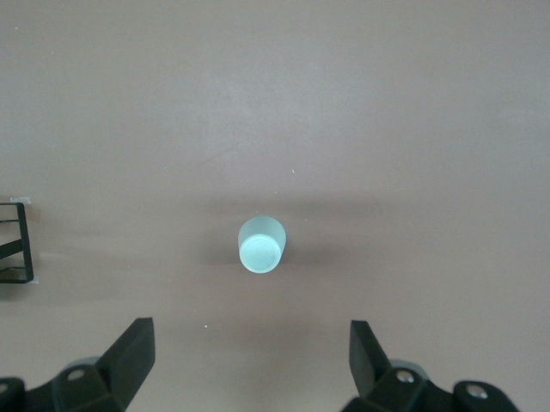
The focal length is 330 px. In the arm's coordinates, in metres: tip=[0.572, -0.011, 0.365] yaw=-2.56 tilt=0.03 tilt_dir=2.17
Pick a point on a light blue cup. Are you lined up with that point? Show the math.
Light blue cup: pixel (262, 236)
Spot straight below the gripper: (267, 212)
Error right in the picture ~ -0.005 m
Error up in the picture ~ -0.019 m
Picture right, in the arm's axes = (cos(yaw), sin(yaw)) = (cos(-2.56), sin(-2.56)) = (-0.836, -0.549)
Picture up, in the arm's axes = (-sin(yaw), cos(yaw)) = (0.549, -0.836)
Move = error right * picture right + error up * picture up = -0.005 * (-0.836, -0.549) + (-0.019) * (0.549, -0.836) = (-0.006, 0.019) m
Goal = tip + move = (0.572, -0.011) + (-0.006, 0.019) = (0.566, 0.008) m
Distance to move = sqrt((-0.006)**2 + 0.019**2) = 0.01992 m
Lined up (within 0.02 m)? 0.01992 < 0.02, so yes
